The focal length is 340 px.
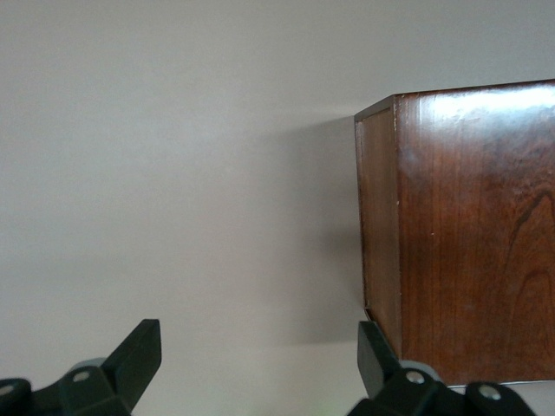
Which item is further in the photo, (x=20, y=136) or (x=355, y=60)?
(x=20, y=136)

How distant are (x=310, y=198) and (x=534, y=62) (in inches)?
16.41

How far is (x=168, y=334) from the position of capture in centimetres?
63.2

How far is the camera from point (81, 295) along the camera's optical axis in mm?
623

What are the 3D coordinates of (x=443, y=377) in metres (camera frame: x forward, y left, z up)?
(0.400, -0.196, -0.199)

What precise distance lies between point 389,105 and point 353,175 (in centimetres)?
21.6

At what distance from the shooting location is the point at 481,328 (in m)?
0.388

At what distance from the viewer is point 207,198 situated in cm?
58.6

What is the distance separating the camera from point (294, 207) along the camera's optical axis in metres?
0.584

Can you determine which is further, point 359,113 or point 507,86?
point 359,113

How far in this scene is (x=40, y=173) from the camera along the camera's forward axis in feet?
1.920

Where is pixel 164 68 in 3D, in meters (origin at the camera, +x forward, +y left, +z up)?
(0.550, 0.191, 0.235)

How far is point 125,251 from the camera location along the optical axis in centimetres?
60.6

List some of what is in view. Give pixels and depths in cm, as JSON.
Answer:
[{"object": "box", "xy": [468, 225], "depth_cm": 36.8}]

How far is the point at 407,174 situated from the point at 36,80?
607 mm

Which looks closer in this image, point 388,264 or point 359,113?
point 388,264

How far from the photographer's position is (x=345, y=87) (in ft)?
1.795

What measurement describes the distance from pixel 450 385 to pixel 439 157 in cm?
27.3
